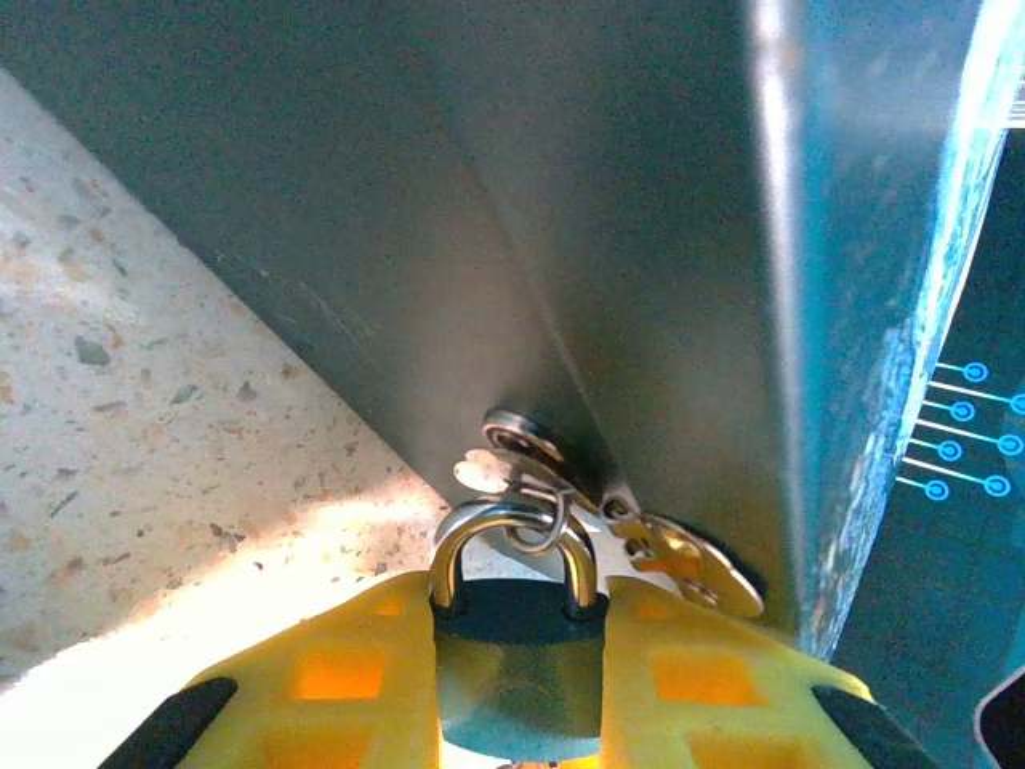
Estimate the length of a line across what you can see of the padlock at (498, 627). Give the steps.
Real size ~ 2.1 cm
Opposite edges: (434, 627), (602, 627)
Size in the image = 602 - 434 = 168 px
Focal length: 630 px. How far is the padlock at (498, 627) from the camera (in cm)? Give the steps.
Depth = focal length * real size / size in the image = 630 * 2.1 / 168 = 7.9 cm
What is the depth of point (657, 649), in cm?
6.9
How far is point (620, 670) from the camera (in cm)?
6.8
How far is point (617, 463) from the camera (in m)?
0.072
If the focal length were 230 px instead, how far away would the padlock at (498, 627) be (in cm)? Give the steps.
Depth = focal length * real size / size in the image = 230 * 2.1 / 168 = 2.9 cm
